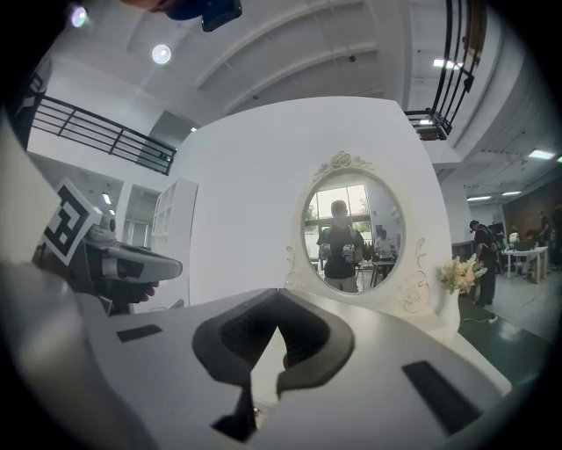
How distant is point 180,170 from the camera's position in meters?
2.040

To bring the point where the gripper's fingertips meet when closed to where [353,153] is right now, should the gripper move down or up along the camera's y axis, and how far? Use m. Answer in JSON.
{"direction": "up", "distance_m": 0.390}

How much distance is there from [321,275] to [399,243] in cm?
37.1

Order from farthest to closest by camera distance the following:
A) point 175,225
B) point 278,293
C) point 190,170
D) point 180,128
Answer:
point 180,128
point 190,170
point 175,225
point 278,293

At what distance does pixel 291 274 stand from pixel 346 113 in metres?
1.014

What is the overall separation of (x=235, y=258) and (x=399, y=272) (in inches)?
35.65

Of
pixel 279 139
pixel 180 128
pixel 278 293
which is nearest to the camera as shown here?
pixel 278 293

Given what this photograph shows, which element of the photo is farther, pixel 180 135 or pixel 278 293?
pixel 180 135

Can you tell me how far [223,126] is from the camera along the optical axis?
148.9cm

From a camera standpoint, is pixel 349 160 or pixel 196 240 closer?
pixel 349 160

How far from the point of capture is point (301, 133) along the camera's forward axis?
2.538ft

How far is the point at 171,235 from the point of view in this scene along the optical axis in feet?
3.751

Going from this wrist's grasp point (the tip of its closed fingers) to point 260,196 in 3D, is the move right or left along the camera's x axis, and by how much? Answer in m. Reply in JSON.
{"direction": "left", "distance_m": 0.121}

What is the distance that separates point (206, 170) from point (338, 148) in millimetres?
1430

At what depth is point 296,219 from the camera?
2.178 feet

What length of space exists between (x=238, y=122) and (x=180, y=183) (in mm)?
968

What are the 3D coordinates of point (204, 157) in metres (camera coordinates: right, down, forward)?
(-1.026, -0.886, 1.541)

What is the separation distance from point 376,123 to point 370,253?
71.7 centimetres

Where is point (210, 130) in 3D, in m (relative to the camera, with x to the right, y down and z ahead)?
(-1.124, -1.495, 1.732)

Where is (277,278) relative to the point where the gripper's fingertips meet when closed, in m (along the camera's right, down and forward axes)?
(-0.010, 0.241, 0.572)

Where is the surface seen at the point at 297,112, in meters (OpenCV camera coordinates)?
(0.132, -0.861, 0.844)

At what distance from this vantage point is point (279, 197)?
0.760 metres

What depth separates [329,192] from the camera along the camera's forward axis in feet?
2.063

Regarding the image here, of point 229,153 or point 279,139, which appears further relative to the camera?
point 229,153

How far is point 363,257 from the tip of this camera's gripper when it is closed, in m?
0.551

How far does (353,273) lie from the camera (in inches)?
20.19

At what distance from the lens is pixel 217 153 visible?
1348 millimetres
